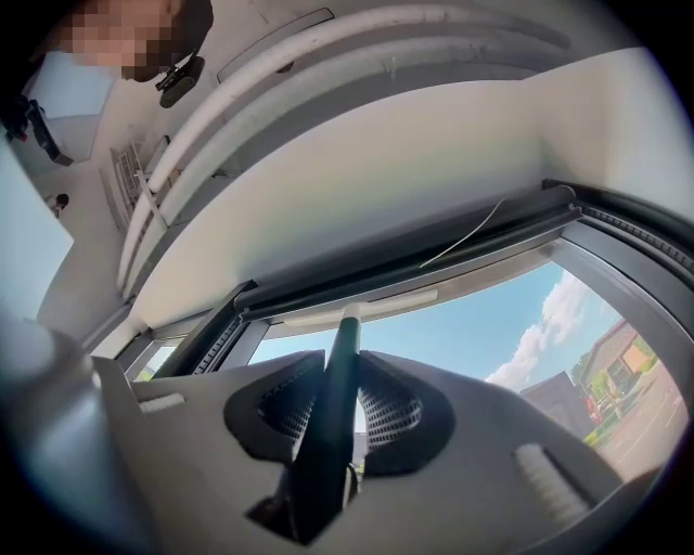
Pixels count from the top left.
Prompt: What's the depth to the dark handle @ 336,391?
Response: Approximately 9.1 centimetres

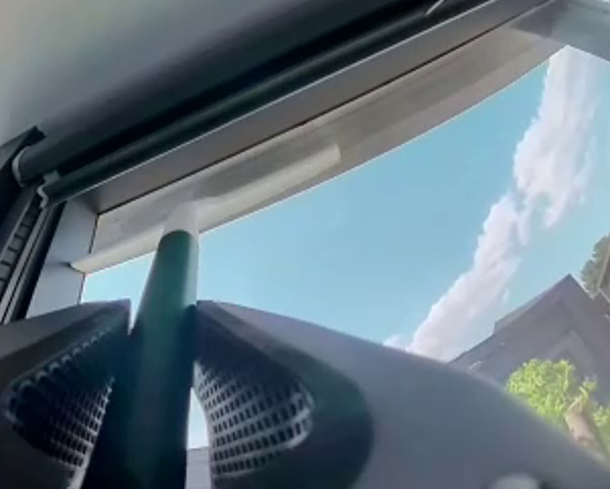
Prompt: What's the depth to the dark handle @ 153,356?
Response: Approximately 10.1 centimetres

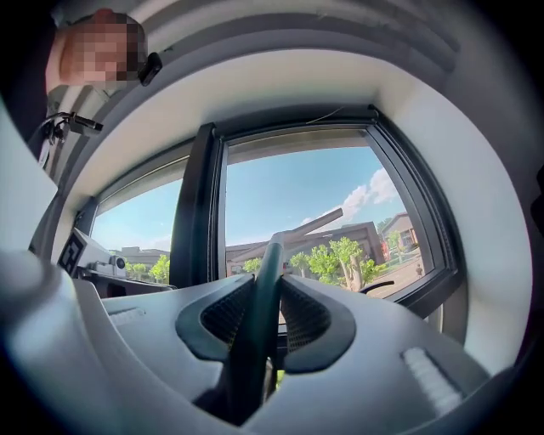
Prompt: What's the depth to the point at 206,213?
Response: Approximately 35.1 centimetres

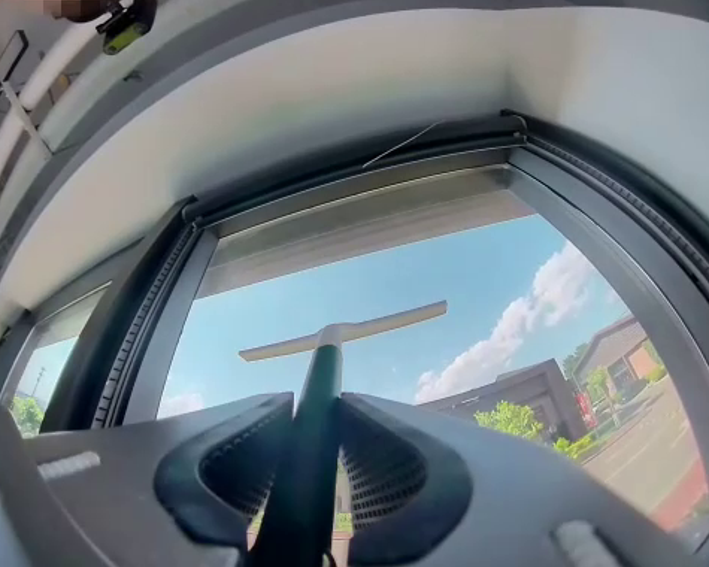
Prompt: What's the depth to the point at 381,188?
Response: Approximately 48.1 centimetres

